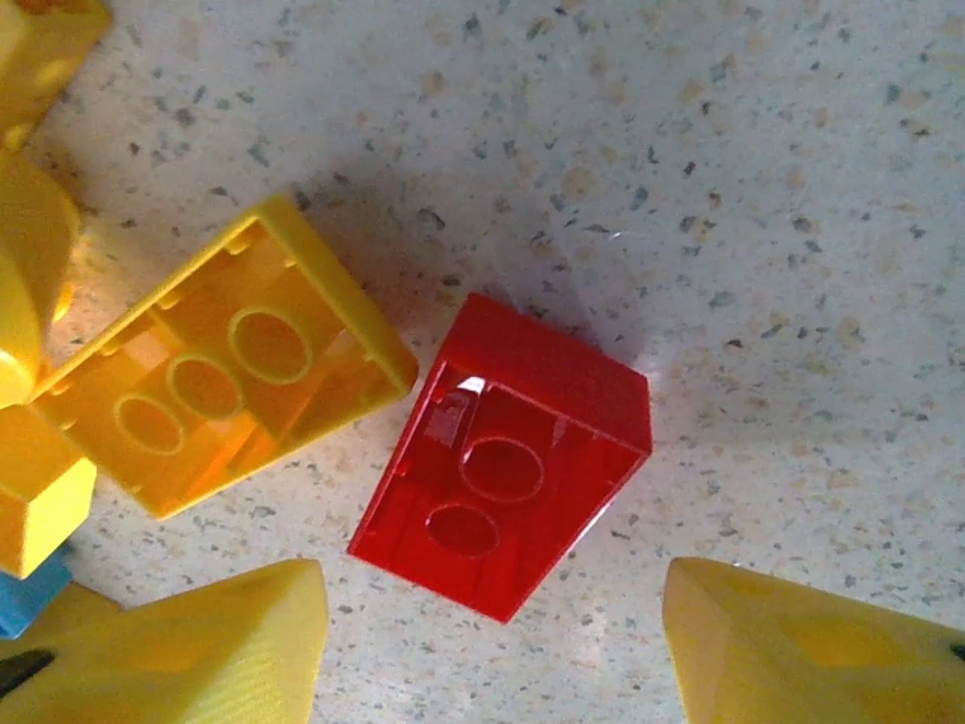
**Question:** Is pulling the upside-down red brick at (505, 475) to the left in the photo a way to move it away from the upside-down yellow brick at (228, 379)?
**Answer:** no

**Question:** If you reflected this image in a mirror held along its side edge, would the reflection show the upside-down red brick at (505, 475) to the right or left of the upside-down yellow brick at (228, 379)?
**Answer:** left

